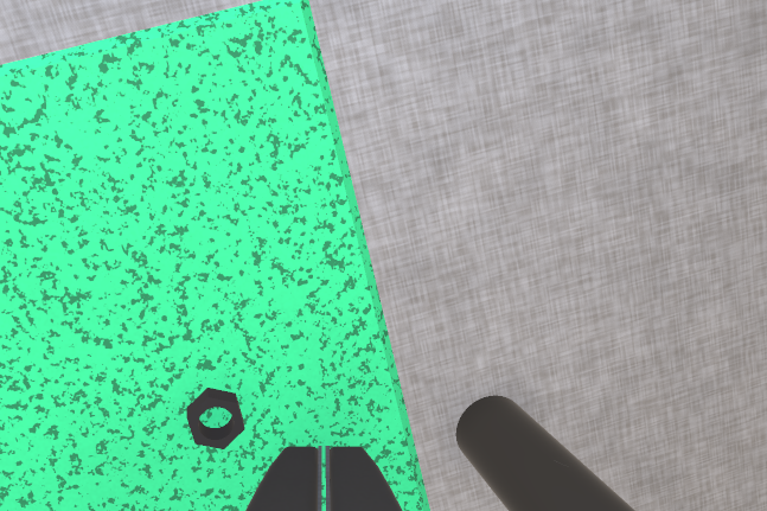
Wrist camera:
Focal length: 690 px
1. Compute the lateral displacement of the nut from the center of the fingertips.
2.0 centimetres left
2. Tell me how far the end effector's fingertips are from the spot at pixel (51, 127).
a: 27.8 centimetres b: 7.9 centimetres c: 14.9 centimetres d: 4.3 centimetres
b: 7.9 centimetres
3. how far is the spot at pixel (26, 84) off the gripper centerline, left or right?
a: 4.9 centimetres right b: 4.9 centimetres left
b: 4.9 centimetres left
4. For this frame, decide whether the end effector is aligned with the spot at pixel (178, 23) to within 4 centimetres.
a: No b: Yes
a: No
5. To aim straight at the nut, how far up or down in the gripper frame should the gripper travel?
0.8 centimetres up
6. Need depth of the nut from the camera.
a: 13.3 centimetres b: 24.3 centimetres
a: 13.3 centimetres
